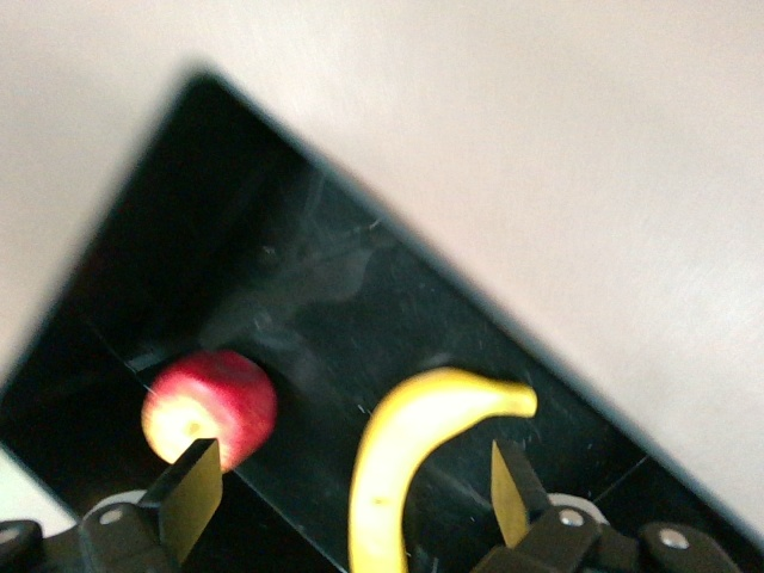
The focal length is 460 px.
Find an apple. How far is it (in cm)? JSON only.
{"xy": [210, 394], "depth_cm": 26.8}
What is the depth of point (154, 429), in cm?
27.7
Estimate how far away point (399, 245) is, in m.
0.292
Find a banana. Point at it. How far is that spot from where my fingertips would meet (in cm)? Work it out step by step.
Where the fingertips would meet: pixel (356, 466), depth ≈ 16.4 cm
Banana: pixel (438, 402), depth ≈ 26.5 cm
Forward = object depth - fingertip depth = 26.5 - 16.4 = 10.1 cm
Right of the fingertips ≈ 4.1 cm
Down from the fingertips ≈ 0.1 cm
Distance = √(forward² + right² + down²) = √(10.1² + 4.1² + 0.1²) = 10.9 cm
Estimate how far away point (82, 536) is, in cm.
9.9
